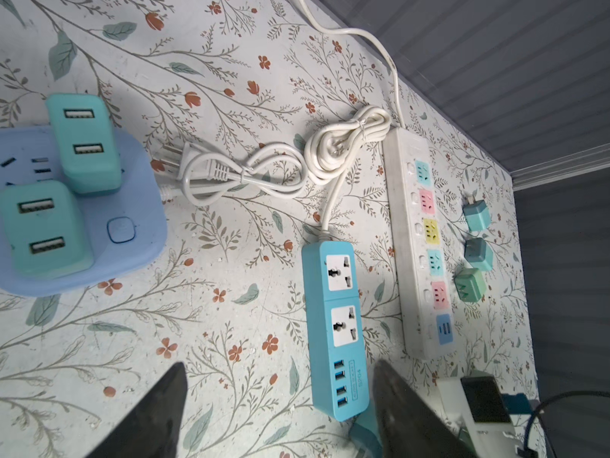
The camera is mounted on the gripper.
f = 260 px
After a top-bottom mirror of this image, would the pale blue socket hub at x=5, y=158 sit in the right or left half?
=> left
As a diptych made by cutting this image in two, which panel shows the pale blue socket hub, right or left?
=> left
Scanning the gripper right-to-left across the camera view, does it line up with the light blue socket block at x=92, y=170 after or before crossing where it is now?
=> after
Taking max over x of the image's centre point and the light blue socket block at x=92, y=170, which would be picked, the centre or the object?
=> the centre
